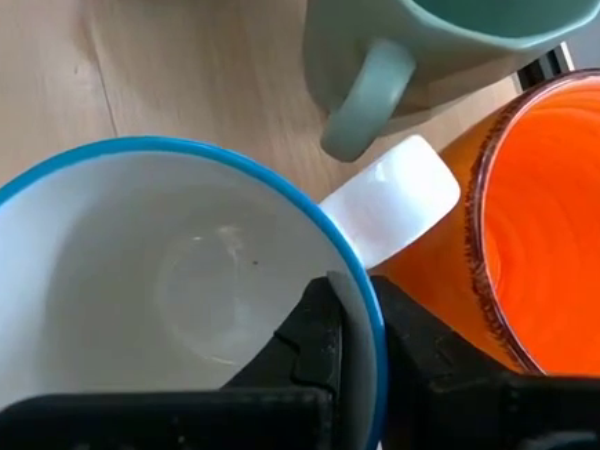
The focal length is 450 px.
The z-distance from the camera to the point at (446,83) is 14.5 cm.
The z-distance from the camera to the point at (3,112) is 22.4 cm.
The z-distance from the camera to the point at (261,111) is 20.1 cm.
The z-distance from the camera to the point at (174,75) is 19.7 cm.
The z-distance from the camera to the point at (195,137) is 19.4 cm.
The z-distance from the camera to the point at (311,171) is 20.1 cm.
